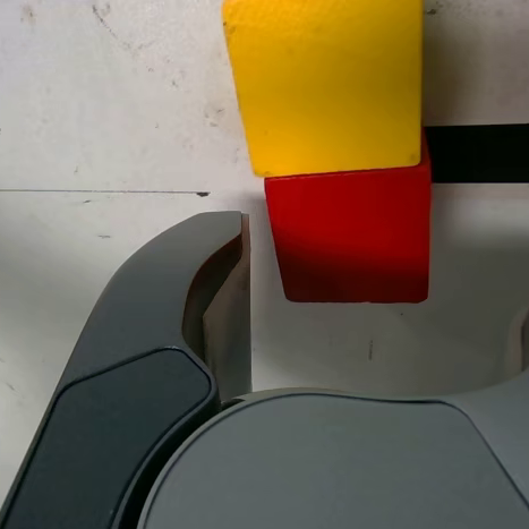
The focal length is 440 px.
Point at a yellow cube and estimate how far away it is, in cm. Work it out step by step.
Location: (325, 70)
Opposite edges: (236, 88), (420, 88)
Size in the image = 420 - 236 = 184 px
Actual size ≈ 4.1 cm
Distance from the camera = focal length * actual size / size in the image = 440 * 4.1 / 184 = 9.8 cm
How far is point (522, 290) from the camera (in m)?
0.16
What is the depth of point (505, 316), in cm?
16.4
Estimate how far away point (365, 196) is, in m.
0.11
